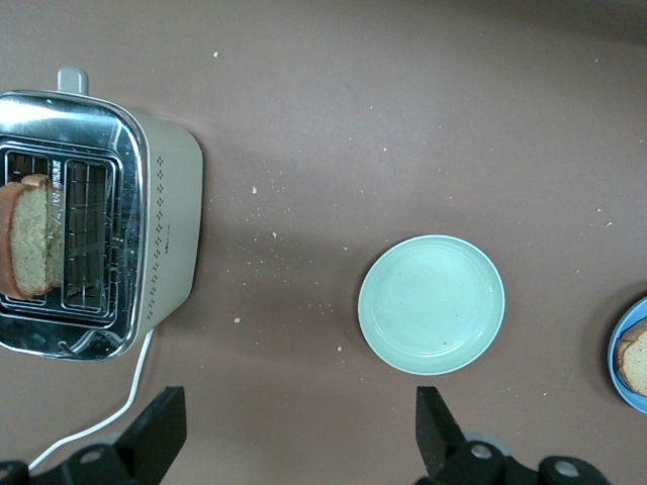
1. Does a leftward nudge carry the toaster away from the centre or toward the centre of the image?
away from the centre
2. With the least rotation, the arm should get the toaster off the edge of the image. Should the camera yaw left or right?
right
